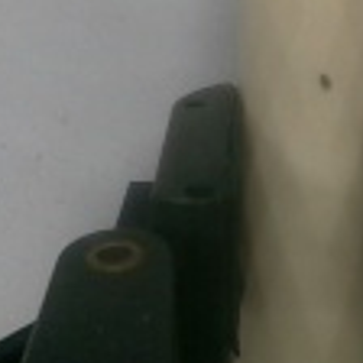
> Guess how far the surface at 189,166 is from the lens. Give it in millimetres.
79
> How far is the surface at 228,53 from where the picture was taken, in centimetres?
11.7
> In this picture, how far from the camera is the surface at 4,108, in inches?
4.7
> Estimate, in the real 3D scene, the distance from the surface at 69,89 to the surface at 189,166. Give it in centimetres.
4.5
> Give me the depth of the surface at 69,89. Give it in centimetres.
11.8
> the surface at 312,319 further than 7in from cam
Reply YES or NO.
NO.
